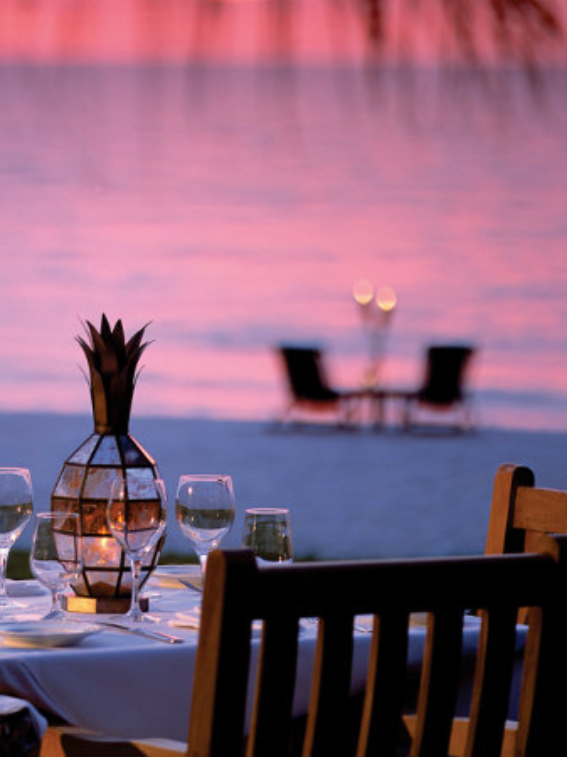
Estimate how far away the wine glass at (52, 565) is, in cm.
424.5
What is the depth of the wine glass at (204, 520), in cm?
439.0
